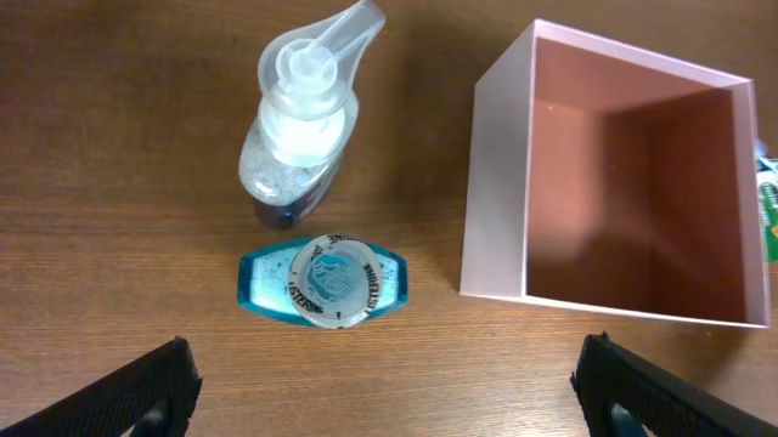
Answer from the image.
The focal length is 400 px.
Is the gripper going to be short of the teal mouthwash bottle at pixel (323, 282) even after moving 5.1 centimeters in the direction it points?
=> No
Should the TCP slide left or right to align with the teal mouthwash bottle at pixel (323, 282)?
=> left
